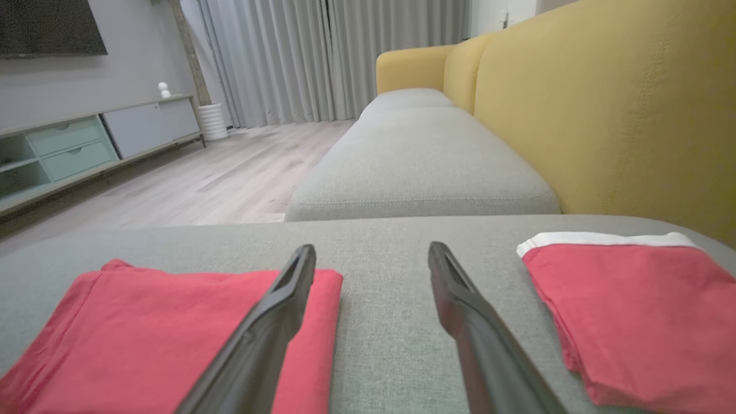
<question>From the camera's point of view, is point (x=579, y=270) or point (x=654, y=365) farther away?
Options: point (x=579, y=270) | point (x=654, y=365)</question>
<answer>point (x=579, y=270)</answer>
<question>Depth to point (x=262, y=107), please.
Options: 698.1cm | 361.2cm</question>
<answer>361.2cm</answer>
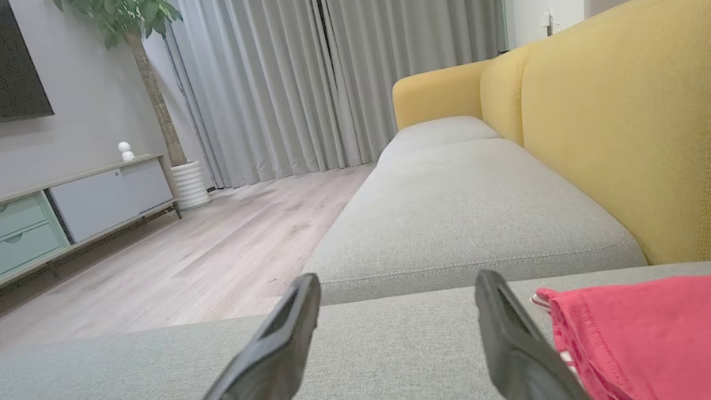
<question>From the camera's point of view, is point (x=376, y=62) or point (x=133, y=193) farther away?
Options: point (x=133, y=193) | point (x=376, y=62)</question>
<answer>point (x=376, y=62)</answer>
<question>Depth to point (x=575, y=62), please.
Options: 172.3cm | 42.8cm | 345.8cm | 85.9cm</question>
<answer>85.9cm</answer>
